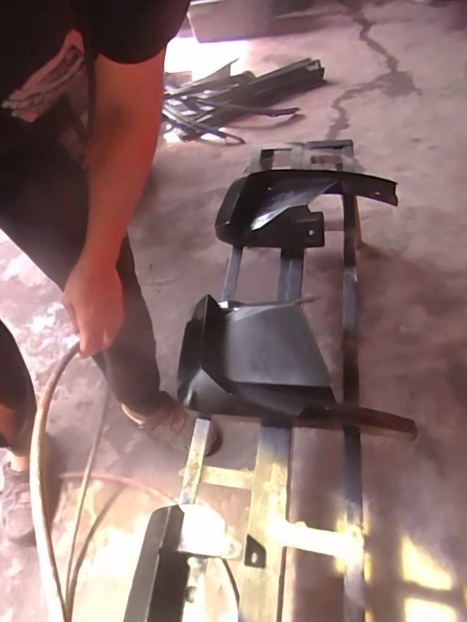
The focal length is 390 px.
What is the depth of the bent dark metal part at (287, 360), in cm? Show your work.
Opposite edges: (180, 401), (414, 423)
Actual size ≈ 41.6 cm
Apparent size = √((414 − 180)² + (423 − 401)²) = 235 px
Distance from the camera = focal length × actual size ÷ apparent size = 390 × 41.6 ÷ 235 = 69.0 cm
